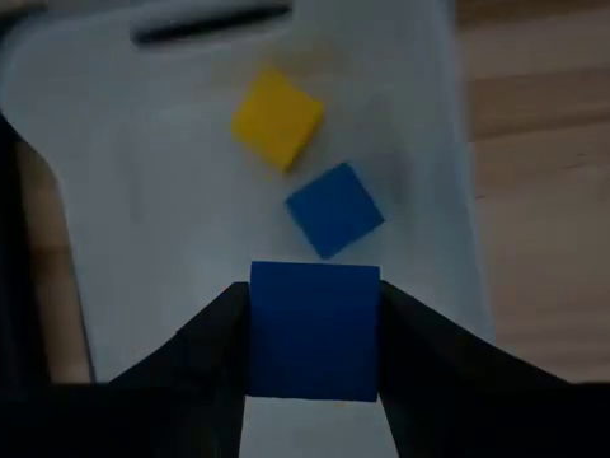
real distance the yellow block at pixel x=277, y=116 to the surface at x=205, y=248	7.9 centimetres
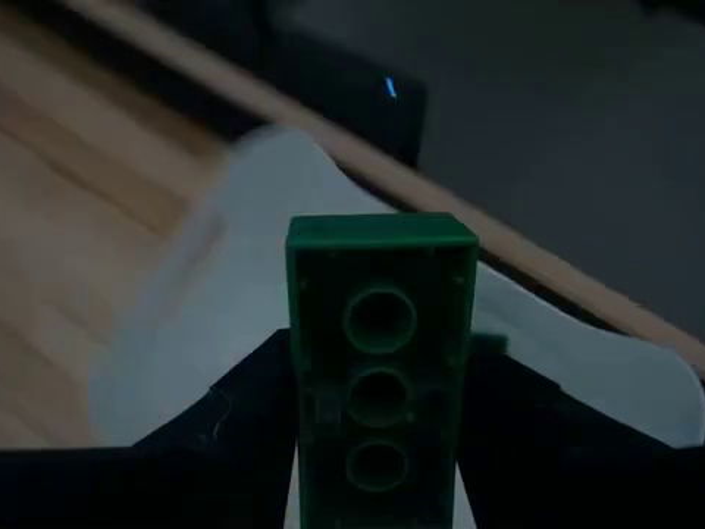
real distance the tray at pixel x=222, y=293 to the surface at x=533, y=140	84.4 centimetres
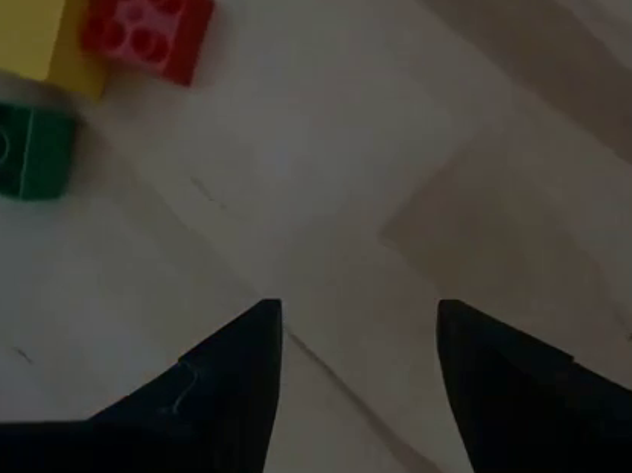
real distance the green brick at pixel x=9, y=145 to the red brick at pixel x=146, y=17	6.3 centimetres
